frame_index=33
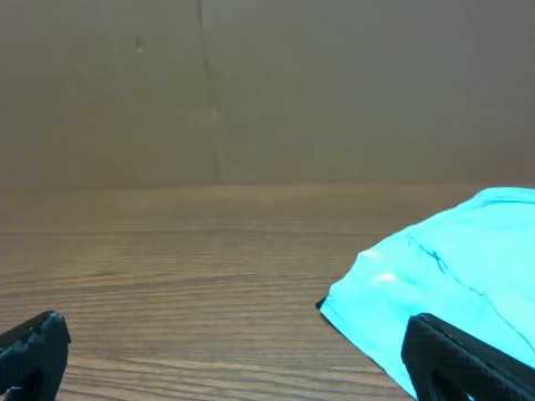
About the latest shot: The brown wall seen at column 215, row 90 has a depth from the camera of 559 mm.
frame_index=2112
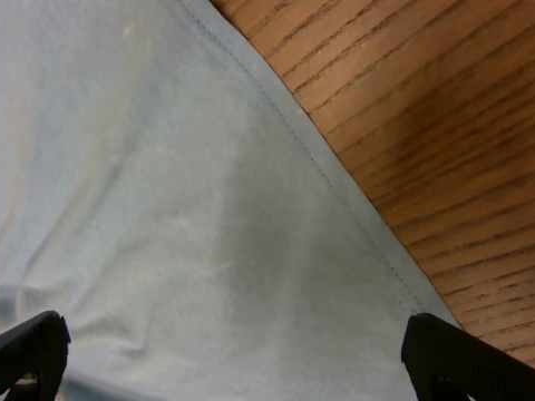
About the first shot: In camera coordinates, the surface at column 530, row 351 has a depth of 293 mm.
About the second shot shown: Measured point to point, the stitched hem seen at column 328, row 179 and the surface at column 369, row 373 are 100 mm apart.
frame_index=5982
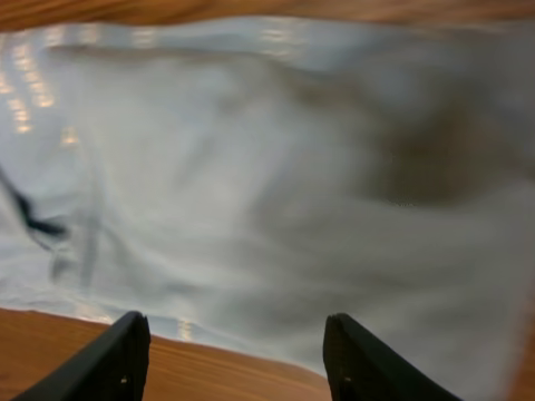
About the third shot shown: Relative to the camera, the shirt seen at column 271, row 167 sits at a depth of 173 mm.
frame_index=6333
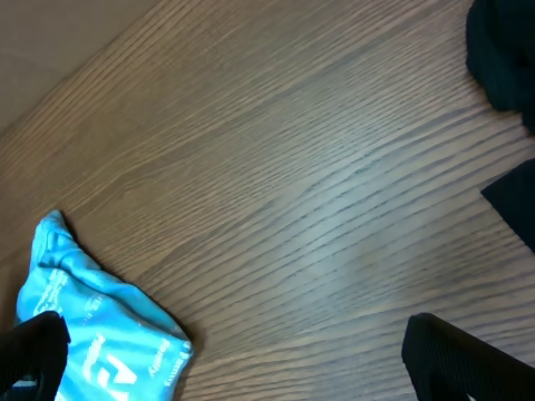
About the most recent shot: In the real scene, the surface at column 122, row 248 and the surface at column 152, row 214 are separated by 58 mm, point to point.
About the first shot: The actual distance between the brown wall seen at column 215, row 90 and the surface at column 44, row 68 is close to 276 mm.
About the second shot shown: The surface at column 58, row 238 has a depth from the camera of 212 mm.
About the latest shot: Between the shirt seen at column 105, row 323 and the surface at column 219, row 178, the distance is 192 mm.
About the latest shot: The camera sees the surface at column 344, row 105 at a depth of 323 mm.
